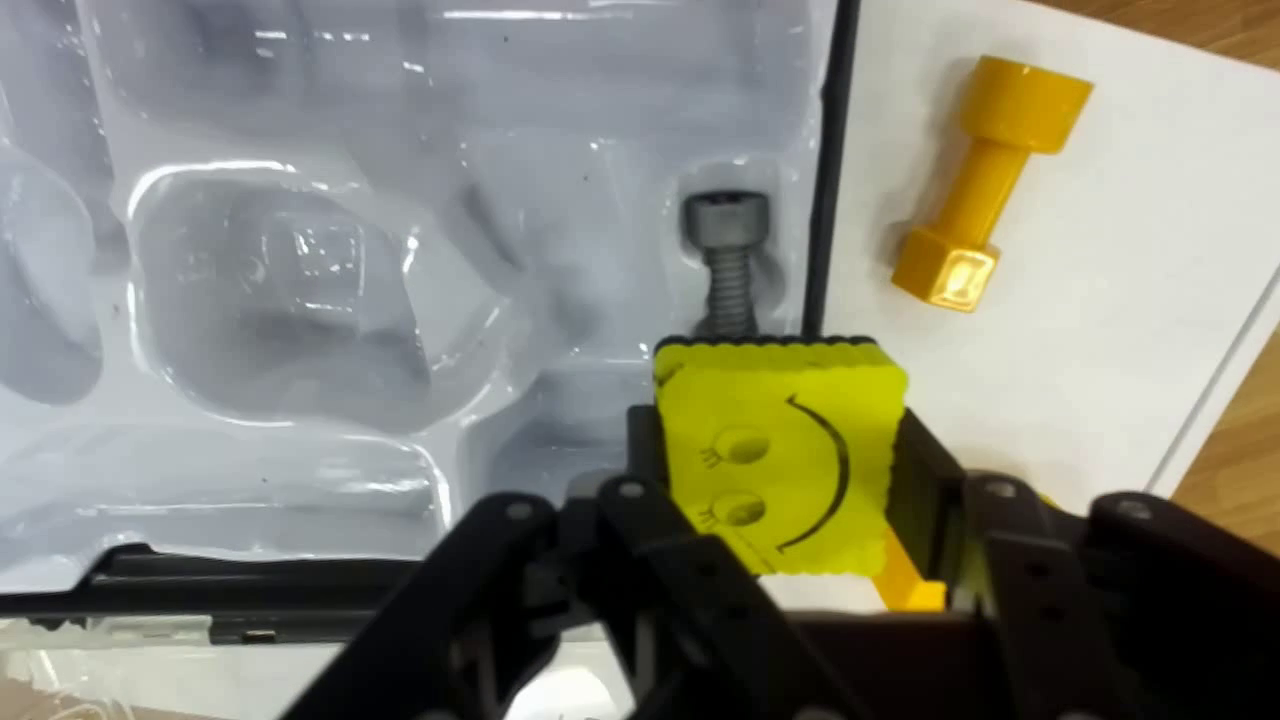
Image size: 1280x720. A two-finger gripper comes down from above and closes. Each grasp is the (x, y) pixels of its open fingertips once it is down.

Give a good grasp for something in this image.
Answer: [[914, 171], [1022, 200]]

